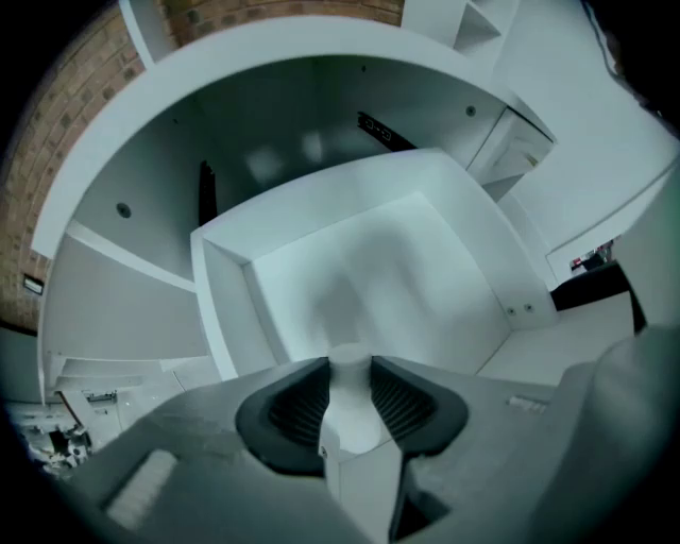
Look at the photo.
spatial distance point (381, 321) to the open drawer at (228, 303):
164 mm
closer to viewer point (345, 242) vs the open drawer at (228, 303):
the open drawer at (228, 303)
depth to point (345, 149):
275 mm
point (392, 284) camera depth:
196 mm
point (381, 321) range from camera:
182 mm
point (375, 295) z distance from camera:
191 mm
estimated depth of point (264, 358):
144 mm
